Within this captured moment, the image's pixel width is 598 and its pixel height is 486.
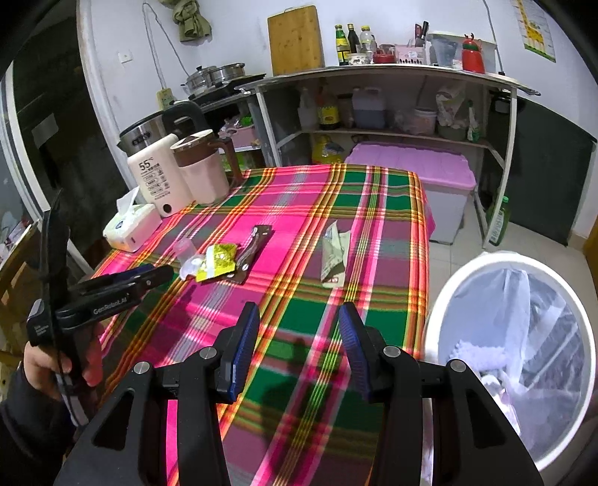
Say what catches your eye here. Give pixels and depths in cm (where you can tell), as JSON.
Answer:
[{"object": "pink-lidded box", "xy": [440, 169], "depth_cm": 70.8}, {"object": "plastic liner", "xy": [519, 359]}]

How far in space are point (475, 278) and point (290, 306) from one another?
7.88 inches

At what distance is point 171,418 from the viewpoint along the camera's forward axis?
0.144m

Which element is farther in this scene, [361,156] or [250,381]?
[361,156]

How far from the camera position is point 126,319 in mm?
244

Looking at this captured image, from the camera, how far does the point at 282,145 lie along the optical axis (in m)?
1.034

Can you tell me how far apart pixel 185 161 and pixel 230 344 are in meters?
0.374

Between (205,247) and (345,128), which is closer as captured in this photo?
(205,247)

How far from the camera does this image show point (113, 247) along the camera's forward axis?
392mm

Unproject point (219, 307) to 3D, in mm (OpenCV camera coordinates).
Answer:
(-84, 60, 234)

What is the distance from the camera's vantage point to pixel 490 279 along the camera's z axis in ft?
0.629

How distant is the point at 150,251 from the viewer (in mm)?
351

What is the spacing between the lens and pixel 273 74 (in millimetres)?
1027

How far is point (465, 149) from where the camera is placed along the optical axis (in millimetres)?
848

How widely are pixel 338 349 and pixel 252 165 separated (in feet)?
3.587

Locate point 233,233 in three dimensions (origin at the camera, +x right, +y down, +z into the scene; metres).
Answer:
(-0.094, -0.027, 0.331)

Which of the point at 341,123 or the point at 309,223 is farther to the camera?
the point at 341,123

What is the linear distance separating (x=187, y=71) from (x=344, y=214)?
1607mm
